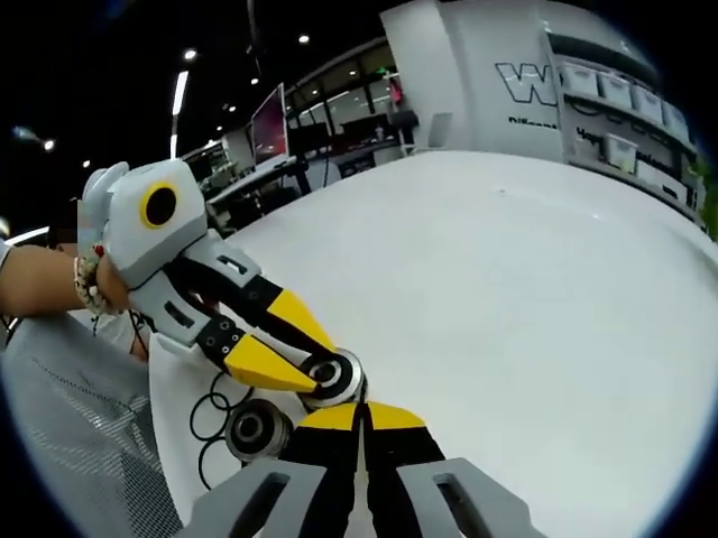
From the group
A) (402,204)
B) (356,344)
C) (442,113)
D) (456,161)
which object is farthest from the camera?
(442,113)

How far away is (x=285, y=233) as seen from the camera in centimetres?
40.0

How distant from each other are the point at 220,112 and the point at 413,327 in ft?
17.107

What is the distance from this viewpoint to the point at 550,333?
127 mm

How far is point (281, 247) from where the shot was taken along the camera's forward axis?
1.147 ft

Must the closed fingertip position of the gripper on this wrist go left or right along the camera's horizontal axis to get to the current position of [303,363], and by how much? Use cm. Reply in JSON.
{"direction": "left", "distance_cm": 4.0}

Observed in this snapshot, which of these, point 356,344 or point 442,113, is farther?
point 442,113

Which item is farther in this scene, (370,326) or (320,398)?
(370,326)

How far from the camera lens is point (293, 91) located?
3.138 m

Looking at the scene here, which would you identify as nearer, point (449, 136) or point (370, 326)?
point (370, 326)

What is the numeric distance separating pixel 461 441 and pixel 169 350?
0.165 metres

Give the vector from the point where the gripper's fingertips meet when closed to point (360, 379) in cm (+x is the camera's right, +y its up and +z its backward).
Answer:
(-0.5, 1.0, 0.2)

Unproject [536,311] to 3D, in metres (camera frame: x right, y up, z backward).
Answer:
(0.134, -0.020, -0.146)

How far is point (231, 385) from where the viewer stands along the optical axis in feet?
0.511

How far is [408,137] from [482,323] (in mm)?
2603

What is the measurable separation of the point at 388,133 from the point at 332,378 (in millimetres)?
2710

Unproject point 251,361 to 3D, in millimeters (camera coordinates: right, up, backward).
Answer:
(-55, -38, -106)

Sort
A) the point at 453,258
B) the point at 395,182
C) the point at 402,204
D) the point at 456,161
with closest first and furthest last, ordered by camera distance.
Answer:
1. the point at 453,258
2. the point at 402,204
3. the point at 395,182
4. the point at 456,161

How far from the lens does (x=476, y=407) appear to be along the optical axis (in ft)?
0.353

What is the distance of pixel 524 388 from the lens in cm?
10.6

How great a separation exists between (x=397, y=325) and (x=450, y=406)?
0.074 meters

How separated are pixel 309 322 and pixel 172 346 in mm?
84

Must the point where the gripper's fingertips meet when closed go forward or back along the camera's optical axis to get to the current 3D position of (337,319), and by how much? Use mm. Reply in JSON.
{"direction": "forward", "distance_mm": 67}

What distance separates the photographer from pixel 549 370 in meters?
0.107

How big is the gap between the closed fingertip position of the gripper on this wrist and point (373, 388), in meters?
0.010

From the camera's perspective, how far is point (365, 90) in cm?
258.7

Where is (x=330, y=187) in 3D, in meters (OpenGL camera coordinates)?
(-0.092, 0.282, -0.638)
